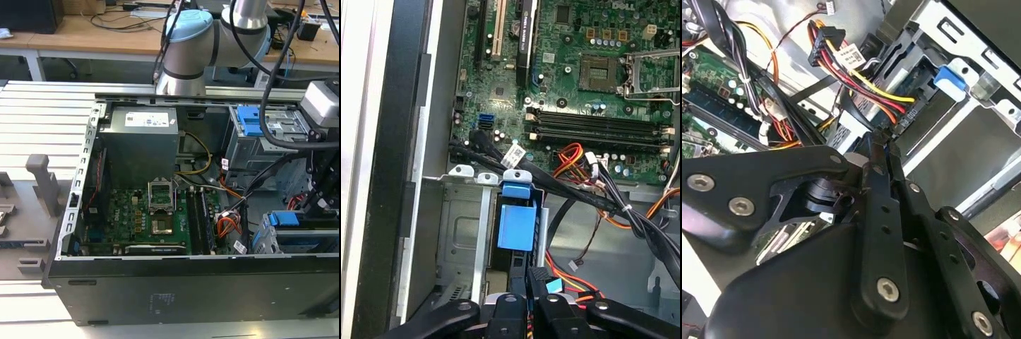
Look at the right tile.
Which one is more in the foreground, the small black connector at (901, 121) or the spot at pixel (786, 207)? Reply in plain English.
The spot at pixel (786, 207), by the look of it.
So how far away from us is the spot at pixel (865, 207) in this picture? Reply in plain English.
The camera is 8.7 centimeters from the spot at pixel (865, 207).
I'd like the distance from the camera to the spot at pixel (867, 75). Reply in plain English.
I'd say 20.2 centimeters.
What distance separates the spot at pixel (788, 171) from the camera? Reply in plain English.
It's roughly 9.1 centimeters from the lens.
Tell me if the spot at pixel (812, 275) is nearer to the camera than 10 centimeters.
yes
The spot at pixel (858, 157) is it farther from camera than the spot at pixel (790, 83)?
no
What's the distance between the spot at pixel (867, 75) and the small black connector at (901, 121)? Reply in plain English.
Around 7.1 centimeters, point to point.
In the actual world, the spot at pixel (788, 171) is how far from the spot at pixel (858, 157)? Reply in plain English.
Around 4.3 centimeters.
